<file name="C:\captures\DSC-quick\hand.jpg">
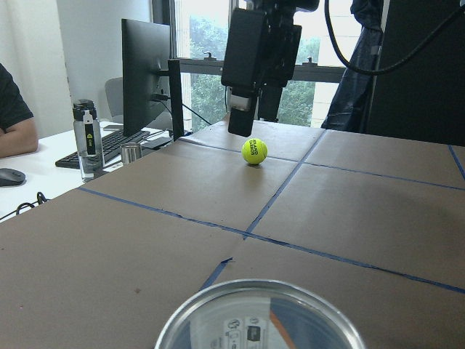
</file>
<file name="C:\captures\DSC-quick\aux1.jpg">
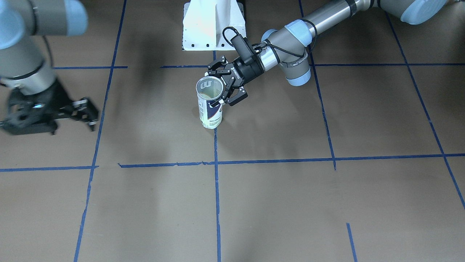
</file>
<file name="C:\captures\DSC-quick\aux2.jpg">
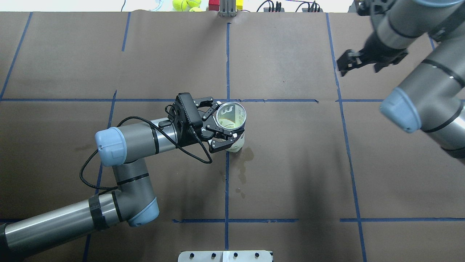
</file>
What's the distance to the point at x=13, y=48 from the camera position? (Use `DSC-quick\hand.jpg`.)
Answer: 83.6 in.
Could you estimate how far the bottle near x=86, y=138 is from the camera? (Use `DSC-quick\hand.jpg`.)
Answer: 37.1 in.
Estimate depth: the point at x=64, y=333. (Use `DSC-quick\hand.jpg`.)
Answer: 15.2 in.
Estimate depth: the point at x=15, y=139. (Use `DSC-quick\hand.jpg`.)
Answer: 45.9 in.
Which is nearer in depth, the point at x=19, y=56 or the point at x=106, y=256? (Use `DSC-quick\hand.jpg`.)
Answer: The point at x=106, y=256.
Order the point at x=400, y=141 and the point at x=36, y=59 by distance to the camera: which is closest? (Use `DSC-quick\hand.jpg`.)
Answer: The point at x=400, y=141.
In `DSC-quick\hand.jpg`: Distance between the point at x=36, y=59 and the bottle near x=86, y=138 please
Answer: 61.7 in.
